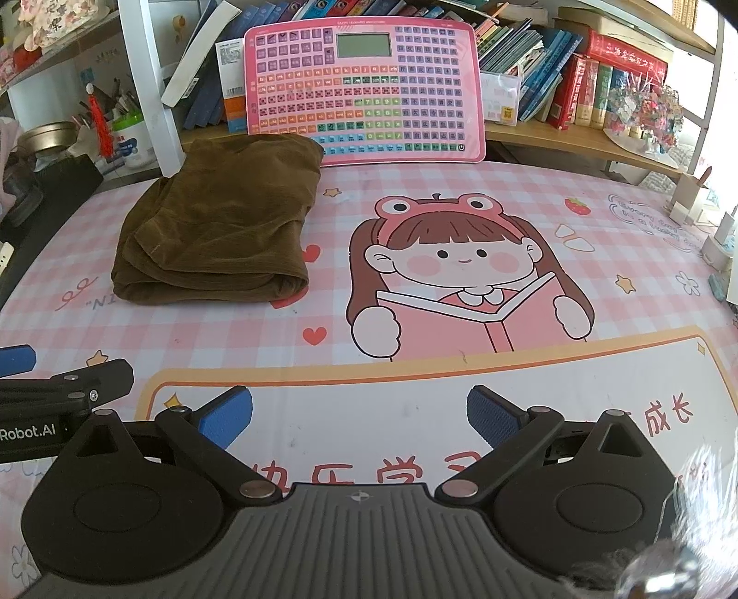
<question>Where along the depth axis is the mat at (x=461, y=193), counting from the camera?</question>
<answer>14.5 inches.</answer>
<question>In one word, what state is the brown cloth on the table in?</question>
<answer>Folded</answer>
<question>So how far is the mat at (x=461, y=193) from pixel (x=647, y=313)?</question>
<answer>9.5 inches.</answer>
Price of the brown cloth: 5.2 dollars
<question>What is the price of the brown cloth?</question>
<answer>5.2 dollars</answer>
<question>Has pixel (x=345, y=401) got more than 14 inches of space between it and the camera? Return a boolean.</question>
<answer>False</answer>
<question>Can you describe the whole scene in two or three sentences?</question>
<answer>A desk is covered with a pink checked surface printed with a cartoon girl, hearts, stars and Chinese characters. A brown cloth lies on the left, and a pink keyboard-like board with a small grey screen leans against a shelf of books at the back. Black gripper parts with blue pads are visible in the foreground.</answer>
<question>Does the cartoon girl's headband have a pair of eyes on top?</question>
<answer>Yes, her headband has two round eyes on top.</answer>
